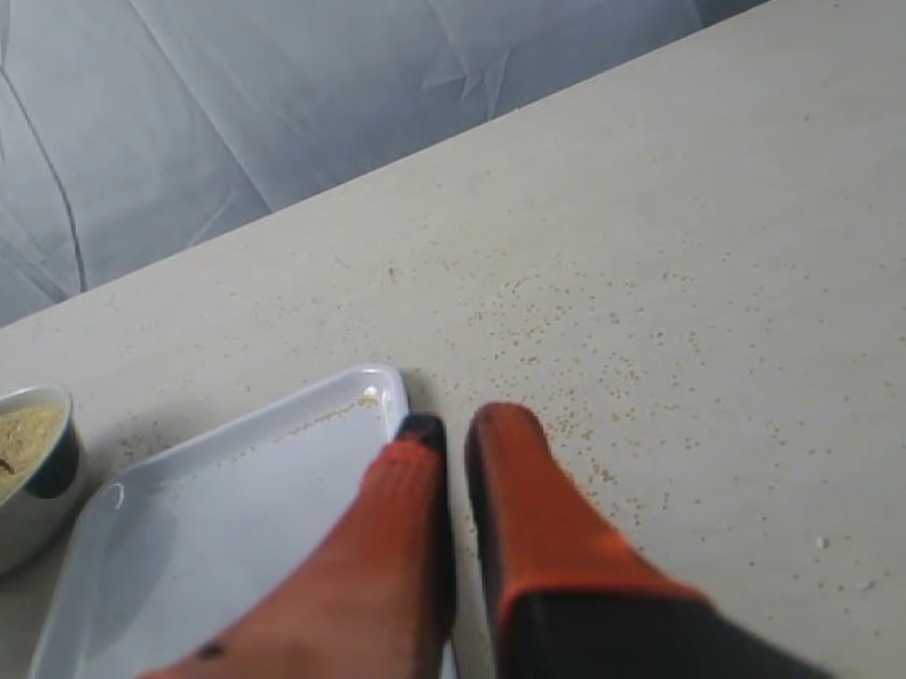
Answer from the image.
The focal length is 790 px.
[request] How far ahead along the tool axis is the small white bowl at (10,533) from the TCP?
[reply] Approx. 22.3 cm.
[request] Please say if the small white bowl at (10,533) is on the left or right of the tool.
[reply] Left.
